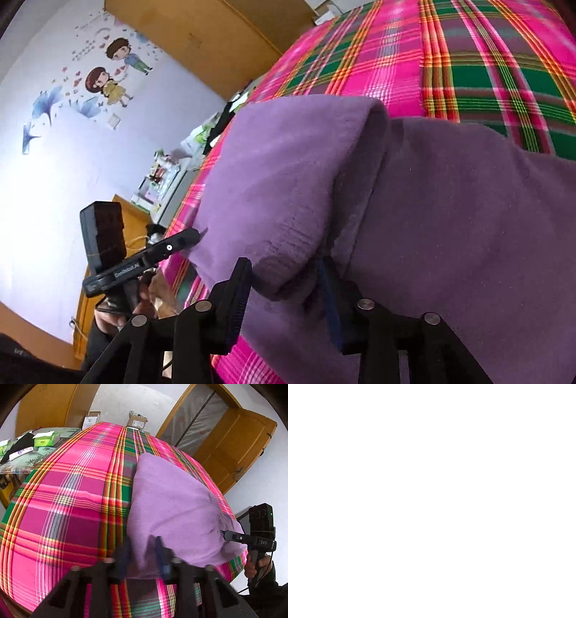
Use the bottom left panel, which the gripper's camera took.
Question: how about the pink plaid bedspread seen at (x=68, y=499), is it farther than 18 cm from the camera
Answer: no

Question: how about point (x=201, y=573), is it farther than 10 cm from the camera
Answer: no

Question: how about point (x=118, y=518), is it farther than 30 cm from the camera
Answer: no

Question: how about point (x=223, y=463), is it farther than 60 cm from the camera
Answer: yes

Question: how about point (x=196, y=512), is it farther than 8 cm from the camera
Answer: yes

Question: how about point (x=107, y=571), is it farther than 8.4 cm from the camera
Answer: no

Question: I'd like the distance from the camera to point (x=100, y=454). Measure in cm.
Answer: roughly 22.0 cm

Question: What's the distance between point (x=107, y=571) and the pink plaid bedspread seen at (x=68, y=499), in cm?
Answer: roughly 11.3 cm

